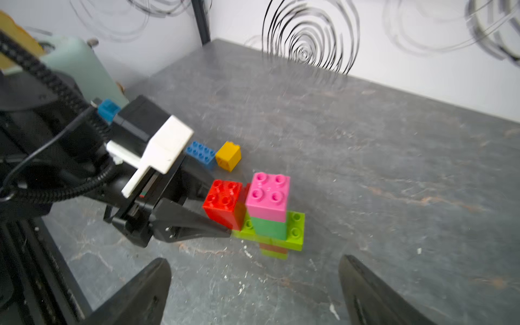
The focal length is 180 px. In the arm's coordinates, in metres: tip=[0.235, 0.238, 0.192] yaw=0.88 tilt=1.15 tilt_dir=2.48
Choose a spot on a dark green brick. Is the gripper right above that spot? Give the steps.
Dark green brick: pixel (269, 226)
Going straight down, the gripper lands at: (264, 299)
Offset right in the picture ≈ 0.008 m
Offset up in the picture ≈ 0.043 m
Picture right, in the arm's axes = (cos(yaw), sin(yaw)) = (cos(0.88), sin(0.88)) = (0.637, 0.771)
Picture up, in the arm's axes = (-sin(yaw), cos(yaw)) = (-0.771, 0.637)
Move = offset right × picture right + offset up × picture up = 0.008 × (0.637, 0.771) + 0.043 × (-0.771, 0.637) = (-0.028, 0.034) m
Goal = tip + move = (0.235, 0.238) + (-0.028, 0.034) = (0.207, 0.272) m
Distance to move = √((-0.028)² + 0.034²) = 0.044 m
Lined up (within 0.02 m)? 0.044 ≥ 0.02, so no
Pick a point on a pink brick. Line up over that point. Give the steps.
Pink brick: pixel (269, 196)
Going straight down, the gripper lands at: (264, 299)
Offset right in the picture ≈ 0.009 m
Offset up in the picture ≈ 0.053 m
Picture right, in the arm's axes = (cos(yaw), sin(yaw)) = (cos(0.88), sin(0.88)) = (0.637, 0.771)
Picture up, in the arm's axes = (-sin(yaw), cos(yaw)) = (-0.771, 0.637)
Move = offset right × picture right + offset up × picture up = 0.009 × (0.637, 0.771) + 0.053 × (-0.771, 0.637) = (-0.035, 0.041) m
Goal = tip + move = (0.235, 0.238) + (-0.035, 0.041) = (0.200, 0.279) m
Distance to move = √((-0.035)² + 0.041²) = 0.054 m
Lined up to begin with (within 0.02 m)? 0.054 ≥ 0.02, so no
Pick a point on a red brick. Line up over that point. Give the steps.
Red brick: pixel (223, 202)
Going straight down, the gripper lands at: (264, 299)
Offset right in the picture ≈ -0.034 m
Offset up in the picture ≈ 0.060 m
Picture right, in the arm's axes = (cos(yaw), sin(yaw)) = (cos(0.88), sin(0.88)) = (0.637, 0.771)
Picture up, in the arm's axes = (-sin(yaw), cos(yaw)) = (-0.771, 0.637)
Move = offset right × picture right + offset up × picture up = -0.034 × (0.637, 0.771) + 0.060 × (-0.771, 0.637) = (-0.068, 0.012) m
Goal = tip + move = (0.235, 0.238) + (-0.068, 0.012) = (0.167, 0.250) m
Distance to move = √((-0.068)² + 0.012²) = 0.069 m
Lined up to begin with (within 0.02 m)? 0.069 ≥ 0.02, so no
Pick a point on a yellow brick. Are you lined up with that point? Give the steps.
Yellow brick: pixel (228, 155)
Going straight down, the gripper lands at: (264, 299)
Offset right in the picture ≈ -0.062 m
Offset up in the picture ≈ 0.203 m
Picture right, in the arm's axes = (cos(yaw), sin(yaw)) = (cos(0.88), sin(0.88)) = (0.637, 0.771)
Picture up, in the arm's axes = (-sin(yaw), cos(yaw)) = (-0.771, 0.637)
Move = offset right × picture right + offset up × picture up = -0.062 × (0.637, 0.771) + 0.203 × (-0.771, 0.637) = (-0.196, 0.082) m
Goal = tip + move = (0.235, 0.238) + (-0.196, 0.082) = (0.039, 0.320) m
Distance to move = √((-0.196)² + 0.082²) = 0.212 m
Lined up (within 0.02 m)? 0.212 ≥ 0.02, so no
